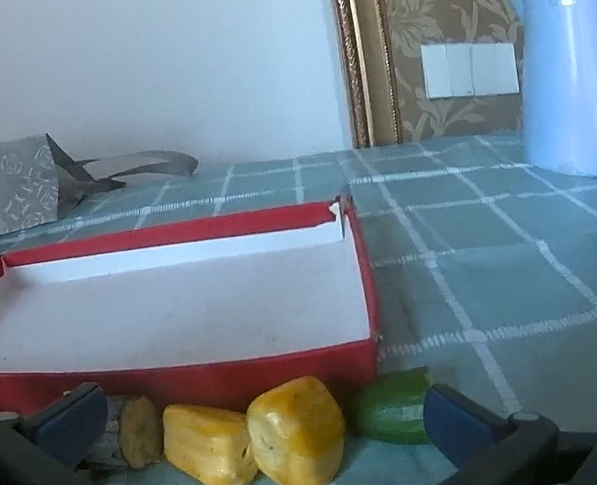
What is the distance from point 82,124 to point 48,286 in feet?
1.76

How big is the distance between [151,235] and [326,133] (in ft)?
1.75

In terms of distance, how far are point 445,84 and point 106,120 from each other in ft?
1.98

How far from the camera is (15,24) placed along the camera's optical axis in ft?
2.42

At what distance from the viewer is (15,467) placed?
0.206 feet

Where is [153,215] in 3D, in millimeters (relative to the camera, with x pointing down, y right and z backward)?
(-32, -165, -532)

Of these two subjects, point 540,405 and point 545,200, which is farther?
point 545,200

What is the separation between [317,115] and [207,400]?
0.71 metres

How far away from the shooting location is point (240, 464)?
0.17m

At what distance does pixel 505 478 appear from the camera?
6.6 cm

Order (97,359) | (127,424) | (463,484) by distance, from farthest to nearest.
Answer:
(97,359)
(127,424)
(463,484)

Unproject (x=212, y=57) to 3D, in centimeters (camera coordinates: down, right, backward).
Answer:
(-32.9, -14.8, -79.9)

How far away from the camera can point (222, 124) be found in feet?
2.76

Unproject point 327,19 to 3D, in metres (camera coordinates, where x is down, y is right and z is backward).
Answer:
(-0.381, 0.053, -0.759)

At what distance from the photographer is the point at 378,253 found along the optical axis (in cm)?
36.3

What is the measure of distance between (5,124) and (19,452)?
3.106ft

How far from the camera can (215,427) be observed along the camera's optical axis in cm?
17.2

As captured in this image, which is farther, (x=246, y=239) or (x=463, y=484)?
(x=246, y=239)

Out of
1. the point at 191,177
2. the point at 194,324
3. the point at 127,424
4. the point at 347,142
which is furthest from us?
the point at 347,142

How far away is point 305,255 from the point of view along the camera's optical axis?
366 mm

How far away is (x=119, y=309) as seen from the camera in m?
0.33

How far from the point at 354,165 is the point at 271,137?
0.927 feet

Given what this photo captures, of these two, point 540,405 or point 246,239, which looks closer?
point 540,405
